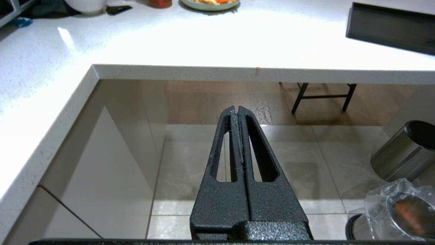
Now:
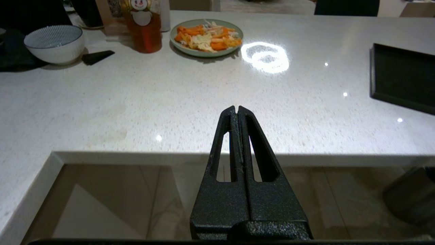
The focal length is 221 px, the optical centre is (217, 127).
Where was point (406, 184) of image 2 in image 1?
[390, 148]
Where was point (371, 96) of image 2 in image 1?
[346, 36]
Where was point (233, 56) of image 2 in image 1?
[233, 11]
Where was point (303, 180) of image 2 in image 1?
[297, 149]
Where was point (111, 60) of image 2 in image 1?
[130, 12]
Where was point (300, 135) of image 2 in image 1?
[287, 57]
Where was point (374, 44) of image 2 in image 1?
[353, 3]
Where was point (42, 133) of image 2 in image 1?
[82, 54]
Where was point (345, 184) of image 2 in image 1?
[336, 153]
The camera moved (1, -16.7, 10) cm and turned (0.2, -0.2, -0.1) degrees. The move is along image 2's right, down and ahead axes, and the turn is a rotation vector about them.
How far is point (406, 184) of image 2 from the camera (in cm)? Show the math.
In image 1: (390, 148)
Lens distortion: small
Corrected for the turn = (390, 148) rotated by (-0.2, 0.2, 0.1) degrees = (391, 149)
Disparity in y = 149 - 184 = -35 px
Pixels from centre = 149 - 127 = 22 px
Depth = (focal length · move down - pixels from centre · move ahead) / disparity = (221 · (-16.7) - 22 · 10) / (-35) = (-3690.7 - 220) / (-35) = -3910.7 / (-35) = 111.7 cm
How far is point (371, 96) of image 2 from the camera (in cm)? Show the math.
In image 1: (346, 36)
Lens distortion: small
Corrected for the turn = (346, 36) rotated by (-0.2, 0.2, 0.1) degrees = (347, 37)
Disparity in y = 37 - 96 = -59 px
Pixels from centre = 37 - 127 = -90 px
Depth = (focal length · move down - pixels from centre · move ahead) / disparity = (221 · (-16.7) - (-90) · 10) / (-59) = (-3690.7 - (-900)) / (-59) = -2790.7 / (-59) = 47.3 cm
